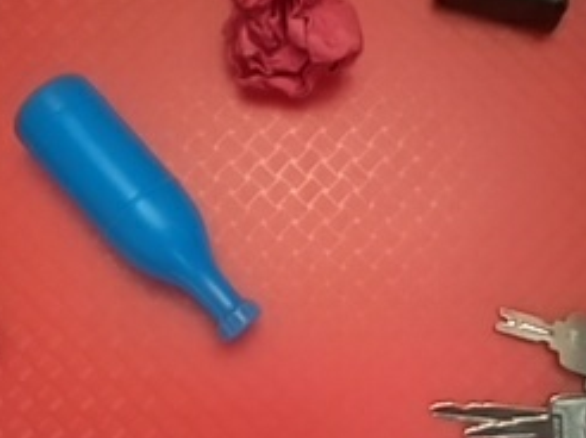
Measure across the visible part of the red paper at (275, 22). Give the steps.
True size ≈ 4.7 cm
Edge pixels: (227, 22), (358, 22)
Size in pixels = 358 - 227 = 131 px
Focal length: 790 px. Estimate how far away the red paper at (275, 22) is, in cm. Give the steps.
Depth = focal length × true size / size in pixels = 790 × 4.7 / 131 = 28.3 cm
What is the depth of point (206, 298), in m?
0.277
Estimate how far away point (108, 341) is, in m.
0.287
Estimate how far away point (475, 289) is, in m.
0.292
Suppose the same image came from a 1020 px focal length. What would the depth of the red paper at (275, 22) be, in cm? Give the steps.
Depth = focal length × true size / size in pixels = 1020 × 4.7 / 131 = 36.6 cm
